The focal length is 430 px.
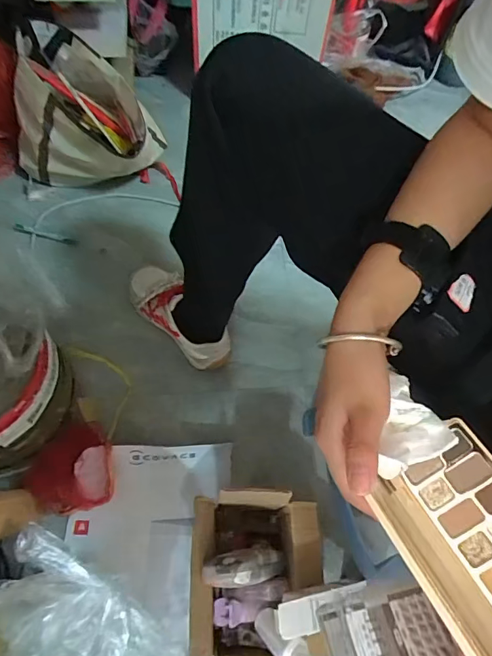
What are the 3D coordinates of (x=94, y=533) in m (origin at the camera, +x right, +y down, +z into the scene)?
(-0.230, 0.313, 0.667)

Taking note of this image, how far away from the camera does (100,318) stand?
2.696 feet

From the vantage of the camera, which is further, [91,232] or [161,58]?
[161,58]

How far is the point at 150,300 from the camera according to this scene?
0.759 m

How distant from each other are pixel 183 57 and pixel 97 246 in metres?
0.582

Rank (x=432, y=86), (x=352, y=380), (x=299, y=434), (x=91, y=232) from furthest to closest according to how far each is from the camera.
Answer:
1. (x=432, y=86)
2. (x=91, y=232)
3. (x=299, y=434)
4. (x=352, y=380)

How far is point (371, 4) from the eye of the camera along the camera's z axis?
45.95 inches

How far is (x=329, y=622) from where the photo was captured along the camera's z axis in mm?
265

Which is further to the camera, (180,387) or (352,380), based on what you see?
(180,387)

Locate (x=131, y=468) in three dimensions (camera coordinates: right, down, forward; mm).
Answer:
(-178, 219, 681)

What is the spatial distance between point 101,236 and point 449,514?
82.7cm

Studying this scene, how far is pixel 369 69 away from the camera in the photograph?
114.5 centimetres

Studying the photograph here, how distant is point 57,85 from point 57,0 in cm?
14.7

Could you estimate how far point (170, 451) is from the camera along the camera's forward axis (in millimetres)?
694

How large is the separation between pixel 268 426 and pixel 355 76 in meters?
0.938

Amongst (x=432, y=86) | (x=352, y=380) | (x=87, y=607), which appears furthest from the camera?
(x=432, y=86)

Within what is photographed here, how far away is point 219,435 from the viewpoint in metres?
0.752

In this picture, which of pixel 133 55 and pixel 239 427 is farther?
pixel 133 55

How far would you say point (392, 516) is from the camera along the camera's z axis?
11.90 inches

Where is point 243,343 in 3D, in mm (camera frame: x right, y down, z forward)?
(-5, 29, 824)

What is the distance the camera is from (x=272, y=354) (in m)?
0.819

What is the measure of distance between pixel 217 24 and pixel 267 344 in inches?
26.77

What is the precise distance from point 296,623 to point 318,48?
50.31 inches
